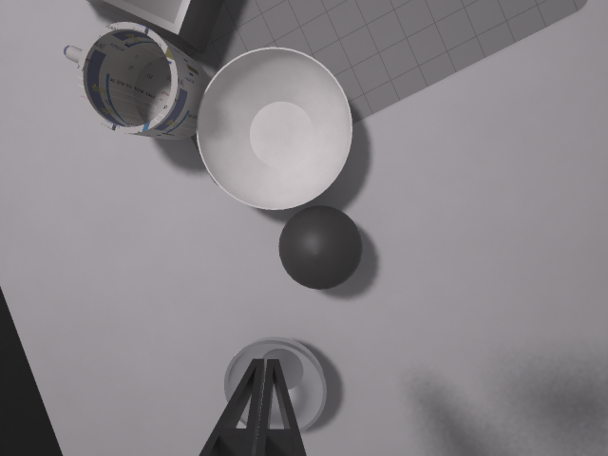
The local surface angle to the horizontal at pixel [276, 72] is 49°.
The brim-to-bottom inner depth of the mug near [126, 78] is 6.4 centimeters.
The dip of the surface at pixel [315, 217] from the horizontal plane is 56°.
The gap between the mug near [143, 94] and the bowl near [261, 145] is 0.5 centimeters.
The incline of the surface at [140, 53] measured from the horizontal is 90°.
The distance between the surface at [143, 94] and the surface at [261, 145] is 10.9 centimeters.
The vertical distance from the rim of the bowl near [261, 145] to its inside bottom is 3.9 centimeters.
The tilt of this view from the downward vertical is 11°.
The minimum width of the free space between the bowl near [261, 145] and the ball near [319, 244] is 0.5 centimeters.
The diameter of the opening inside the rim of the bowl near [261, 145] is 11.5 centimeters.
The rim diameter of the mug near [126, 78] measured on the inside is 6.4 centimeters.
